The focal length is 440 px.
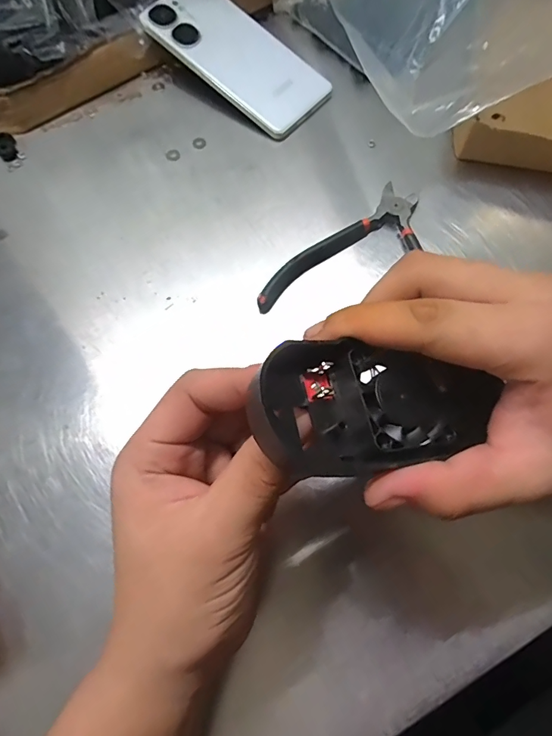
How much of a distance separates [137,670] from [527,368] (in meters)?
0.176

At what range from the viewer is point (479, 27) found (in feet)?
1.060

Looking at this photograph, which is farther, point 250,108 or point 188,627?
point 250,108

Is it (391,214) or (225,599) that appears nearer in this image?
(225,599)

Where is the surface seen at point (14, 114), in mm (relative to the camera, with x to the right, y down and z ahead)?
(-217, -211, 372)

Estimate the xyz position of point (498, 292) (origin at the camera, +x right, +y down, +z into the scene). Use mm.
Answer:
(83, -28, 156)

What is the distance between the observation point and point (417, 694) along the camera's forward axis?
227 mm

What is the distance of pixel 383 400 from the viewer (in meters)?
0.157

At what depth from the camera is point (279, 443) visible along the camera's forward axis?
0.483 ft

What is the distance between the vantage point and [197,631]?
0.162 metres

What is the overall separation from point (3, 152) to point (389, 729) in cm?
48.0

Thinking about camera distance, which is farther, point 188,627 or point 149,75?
point 149,75

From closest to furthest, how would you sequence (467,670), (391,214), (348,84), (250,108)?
(467,670), (391,214), (250,108), (348,84)

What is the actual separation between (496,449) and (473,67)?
1.024 ft

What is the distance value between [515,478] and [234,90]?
14.18 inches

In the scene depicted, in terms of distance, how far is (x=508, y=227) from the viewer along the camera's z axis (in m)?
0.309

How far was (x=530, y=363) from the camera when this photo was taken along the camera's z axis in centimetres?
14.0

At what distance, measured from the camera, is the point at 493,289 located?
0.157 meters

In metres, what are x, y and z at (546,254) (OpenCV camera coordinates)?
(0.196, -0.082, 0.302)

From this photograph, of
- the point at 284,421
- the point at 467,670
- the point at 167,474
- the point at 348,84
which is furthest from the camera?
the point at 348,84

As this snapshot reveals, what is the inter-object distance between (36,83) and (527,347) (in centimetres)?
43.0

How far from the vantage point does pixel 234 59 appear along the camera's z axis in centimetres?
36.4

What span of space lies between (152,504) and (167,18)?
40.8 cm
